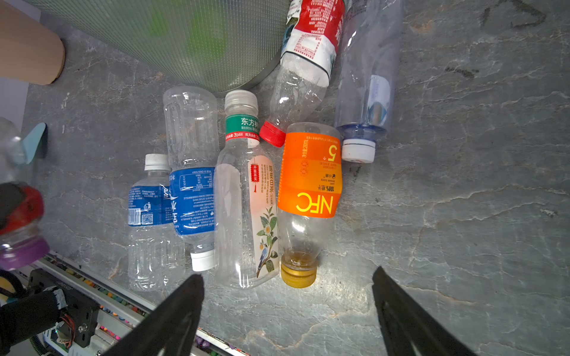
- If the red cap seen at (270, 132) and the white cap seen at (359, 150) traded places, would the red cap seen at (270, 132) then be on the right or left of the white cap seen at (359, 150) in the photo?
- Right.
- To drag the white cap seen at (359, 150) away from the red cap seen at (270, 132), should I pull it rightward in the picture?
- Yes.
